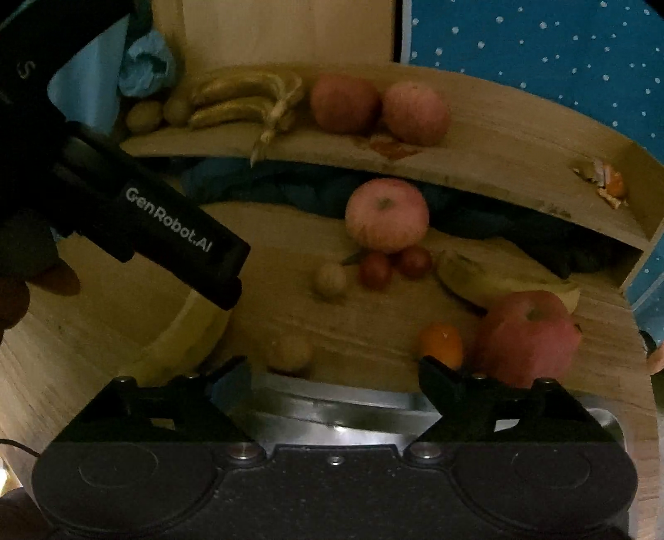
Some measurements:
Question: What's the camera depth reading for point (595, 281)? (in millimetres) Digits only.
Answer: 237

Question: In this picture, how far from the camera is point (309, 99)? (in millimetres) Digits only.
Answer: 263

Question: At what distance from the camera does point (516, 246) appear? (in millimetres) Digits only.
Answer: 271

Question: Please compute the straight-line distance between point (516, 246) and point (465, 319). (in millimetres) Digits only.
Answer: 119

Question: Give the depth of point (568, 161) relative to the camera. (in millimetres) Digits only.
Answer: 254

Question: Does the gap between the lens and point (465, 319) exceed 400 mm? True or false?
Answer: false

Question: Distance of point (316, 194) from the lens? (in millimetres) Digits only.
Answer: 290

